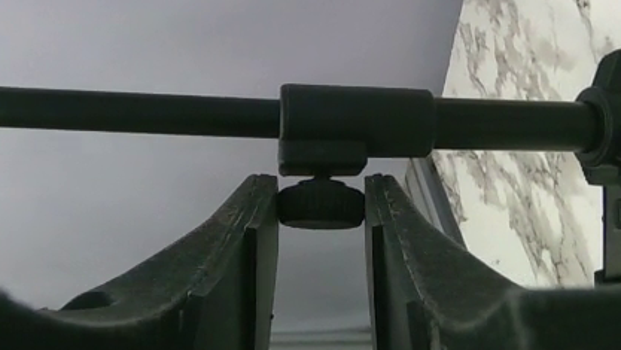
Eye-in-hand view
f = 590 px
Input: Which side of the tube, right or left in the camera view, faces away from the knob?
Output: Left
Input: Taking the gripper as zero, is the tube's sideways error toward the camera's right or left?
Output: Left
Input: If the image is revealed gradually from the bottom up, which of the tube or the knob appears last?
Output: The tube
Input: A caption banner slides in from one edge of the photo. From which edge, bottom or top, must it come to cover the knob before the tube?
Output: Bottom
